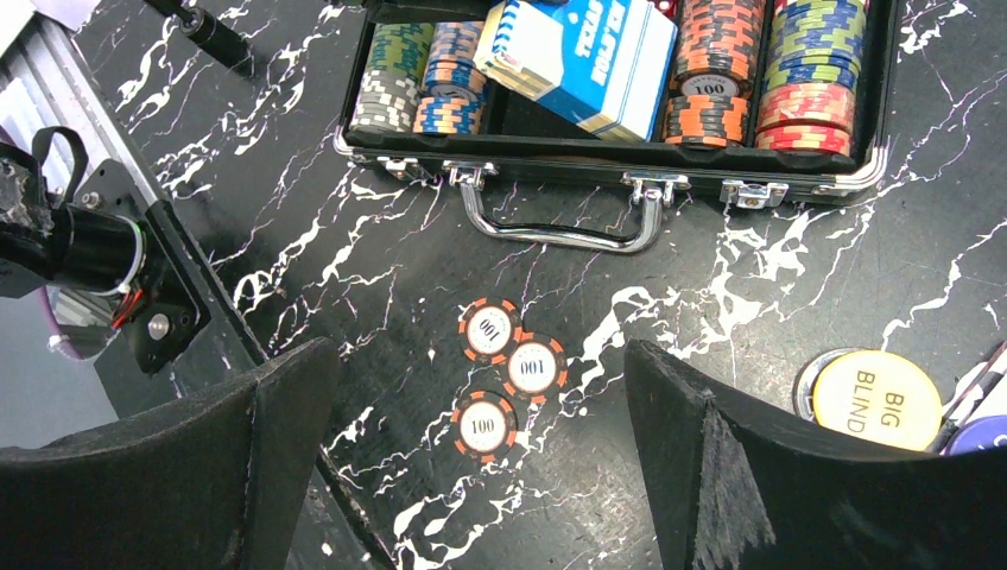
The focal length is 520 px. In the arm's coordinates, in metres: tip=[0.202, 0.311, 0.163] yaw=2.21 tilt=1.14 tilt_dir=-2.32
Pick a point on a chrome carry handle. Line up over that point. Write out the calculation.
Chrome carry handle: pixel (652, 189)
Going straight down, the gripper lands at: (581, 379)
Error right in the image ≈ 0.047 m
Error up in the image ≈ 0.091 m
Image right, in the arm's axes = (cos(yaw), sin(yaw)) = (cos(2.21), sin(2.21)) = (-0.597, 0.803)
Image up, in the arm's axes = (-sin(yaw), cos(yaw)) = (-0.803, -0.597)
Move = error right × image right + error up × image up = 0.047 × (-0.597, 0.803) + 0.091 × (-0.803, -0.597) = (-0.101, -0.017) m
Goal = tip + move = (0.202, 0.311) + (-0.101, -0.017) = (0.101, 0.294) m
Distance to move = √((-0.101)² + (-0.017)²) = 0.102 m
Already lined up (within 0.02 m)? 0.102 ≥ 0.02, so no
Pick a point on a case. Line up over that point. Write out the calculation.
Case: pixel (530, 147)
Going straight down, the gripper lands at: (581, 379)
Error right in the image ≈ -0.013 m
Error up in the image ≈ 0.120 m
Image right, in the arm's axes = (cos(yaw), sin(yaw)) = (cos(2.21), sin(2.21)) = (-0.597, 0.803)
Image up, in the arm's axes = (-sin(yaw), cos(yaw)) = (-0.803, -0.597)
Move = error right × image right + error up × image up = -0.013 × (-0.597, 0.803) + 0.120 × (-0.803, -0.597) = (-0.089, -0.082) m
Goal = tip + move = (0.202, 0.311) + (-0.089, -0.082) = (0.113, 0.229) m
Distance to move = √((-0.089)² + (-0.082)²) = 0.121 m
Already lined up (within 0.02 m)? 0.121 ≥ 0.02, so no
